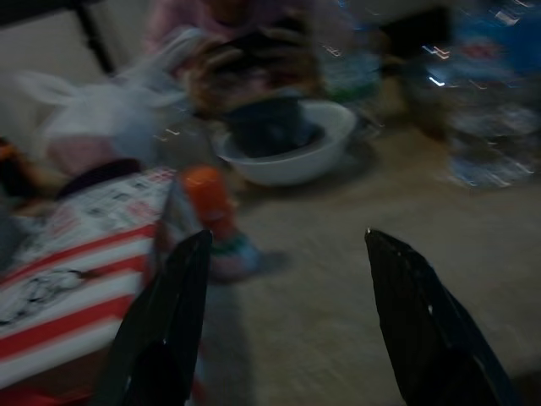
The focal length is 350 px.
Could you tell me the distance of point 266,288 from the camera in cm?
26.6

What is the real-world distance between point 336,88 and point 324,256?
0.233 metres

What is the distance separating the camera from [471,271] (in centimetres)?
23.6

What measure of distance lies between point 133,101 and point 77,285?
0.372 m

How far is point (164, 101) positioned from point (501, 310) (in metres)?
0.497

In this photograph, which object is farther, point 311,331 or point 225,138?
point 225,138

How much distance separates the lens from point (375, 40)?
393 mm

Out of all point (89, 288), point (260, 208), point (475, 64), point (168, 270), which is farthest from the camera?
point (260, 208)

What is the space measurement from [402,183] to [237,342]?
221 millimetres

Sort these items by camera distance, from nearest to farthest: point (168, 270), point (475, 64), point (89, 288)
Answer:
point (168, 270) < point (89, 288) < point (475, 64)

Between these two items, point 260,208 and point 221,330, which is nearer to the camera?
point 221,330

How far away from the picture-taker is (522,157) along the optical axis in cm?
29.2

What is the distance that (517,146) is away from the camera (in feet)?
0.936

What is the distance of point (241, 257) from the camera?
280 mm

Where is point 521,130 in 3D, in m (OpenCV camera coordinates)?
(0.202, -0.059, 0.277)

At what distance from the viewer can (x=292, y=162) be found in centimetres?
34.9

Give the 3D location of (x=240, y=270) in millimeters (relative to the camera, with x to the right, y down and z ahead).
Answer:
(-25, 54, 281)

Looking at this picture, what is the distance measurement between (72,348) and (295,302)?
14.3cm

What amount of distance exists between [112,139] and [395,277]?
464 mm

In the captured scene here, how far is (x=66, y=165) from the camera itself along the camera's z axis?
500 mm

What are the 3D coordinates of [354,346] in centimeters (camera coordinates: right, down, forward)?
(5.0, 8.7, 21.0)

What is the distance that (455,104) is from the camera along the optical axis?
0.948 ft

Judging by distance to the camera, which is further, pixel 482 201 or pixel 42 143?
pixel 42 143
